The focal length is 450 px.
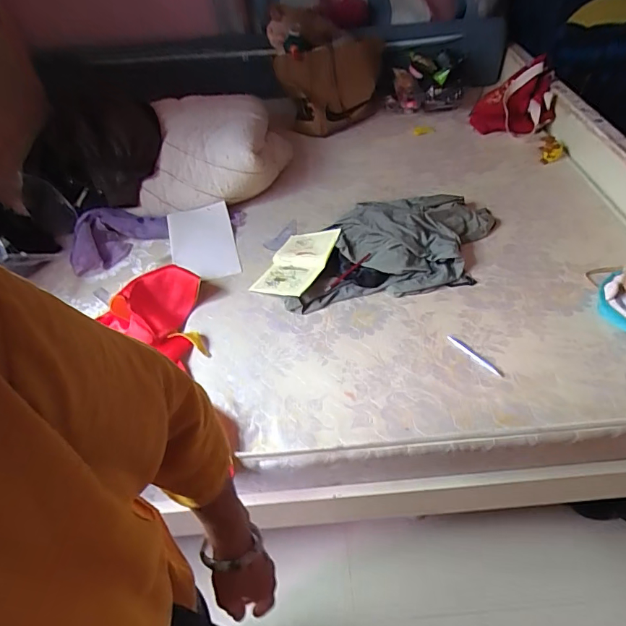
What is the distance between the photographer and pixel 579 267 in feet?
3.647

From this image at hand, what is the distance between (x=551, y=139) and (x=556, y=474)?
0.999m

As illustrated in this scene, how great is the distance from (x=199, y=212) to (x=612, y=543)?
55.05 inches

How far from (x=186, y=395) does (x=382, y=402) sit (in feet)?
1.923

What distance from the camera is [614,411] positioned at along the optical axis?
33.34 inches

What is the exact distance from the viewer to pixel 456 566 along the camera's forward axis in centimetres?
115.1

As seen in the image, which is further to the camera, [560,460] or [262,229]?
[262,229]

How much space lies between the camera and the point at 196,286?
1.094 m

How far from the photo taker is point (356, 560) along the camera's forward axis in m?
1.174

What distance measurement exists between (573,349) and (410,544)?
2.150ft

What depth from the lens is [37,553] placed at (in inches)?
8.53

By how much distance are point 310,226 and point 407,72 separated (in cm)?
76.5

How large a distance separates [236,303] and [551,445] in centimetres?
74.5

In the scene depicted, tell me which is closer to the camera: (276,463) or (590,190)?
(276,463)

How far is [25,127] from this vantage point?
3.891 feet

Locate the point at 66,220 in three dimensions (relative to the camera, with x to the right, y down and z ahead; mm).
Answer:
(-672, -253, 1217)

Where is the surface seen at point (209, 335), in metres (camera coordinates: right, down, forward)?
(-0.244, 0.054, 1.051)

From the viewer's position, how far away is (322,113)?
1465mm

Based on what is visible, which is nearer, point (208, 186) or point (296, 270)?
point (296, 270)

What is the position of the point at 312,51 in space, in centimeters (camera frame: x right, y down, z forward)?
(-0.1, -79.7, 136.3)

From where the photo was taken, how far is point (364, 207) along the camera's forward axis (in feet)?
3.836

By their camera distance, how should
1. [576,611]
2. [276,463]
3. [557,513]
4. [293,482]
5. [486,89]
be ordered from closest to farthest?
[276,463]
[293,482]
[576,611]
[557,513]
[486,89]

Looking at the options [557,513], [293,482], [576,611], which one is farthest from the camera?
[557,513]
